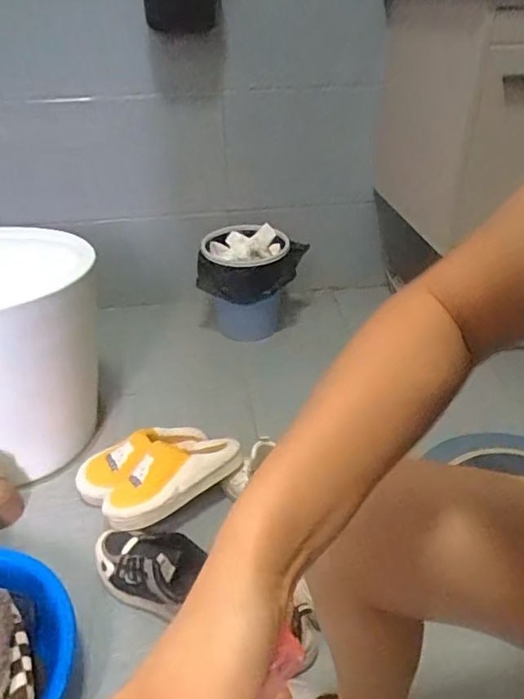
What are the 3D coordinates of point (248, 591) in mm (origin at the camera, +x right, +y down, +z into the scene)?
(-6, 103, 231)

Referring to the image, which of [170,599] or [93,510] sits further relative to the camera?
[93,510]

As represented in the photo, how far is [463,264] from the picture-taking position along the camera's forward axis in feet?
1.07

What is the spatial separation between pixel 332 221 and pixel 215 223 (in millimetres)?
308

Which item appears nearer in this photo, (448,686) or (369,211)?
(448,686)

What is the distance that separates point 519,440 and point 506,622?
0.73m

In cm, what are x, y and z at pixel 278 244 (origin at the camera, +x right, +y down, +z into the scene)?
(4.1, -25.7, 133.2)

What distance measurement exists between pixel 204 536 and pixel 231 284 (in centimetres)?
58.2

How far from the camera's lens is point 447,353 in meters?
0.33

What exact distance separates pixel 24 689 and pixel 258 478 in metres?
0.55

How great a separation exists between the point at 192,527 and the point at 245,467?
0.14 meters

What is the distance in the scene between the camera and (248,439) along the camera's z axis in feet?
5.24

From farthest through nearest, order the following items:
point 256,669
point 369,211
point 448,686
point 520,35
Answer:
point 369,211 > point 520,35 > point 448,686 > point 256,669

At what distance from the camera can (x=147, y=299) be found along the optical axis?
1.48 metres

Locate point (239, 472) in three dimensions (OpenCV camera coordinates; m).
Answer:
(-0.040, 0.217, 0.960)

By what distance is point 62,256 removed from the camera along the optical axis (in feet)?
3.49

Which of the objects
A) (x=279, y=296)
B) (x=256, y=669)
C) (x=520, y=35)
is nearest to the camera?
(x=256, y=669)

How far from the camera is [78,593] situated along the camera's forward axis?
0.84m

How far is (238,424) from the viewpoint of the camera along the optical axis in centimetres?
155.7

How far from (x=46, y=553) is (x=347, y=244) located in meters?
1.03

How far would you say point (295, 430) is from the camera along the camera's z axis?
296 millimetres

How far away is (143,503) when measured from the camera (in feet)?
2.87

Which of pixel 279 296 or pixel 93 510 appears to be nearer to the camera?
pixel 93 510
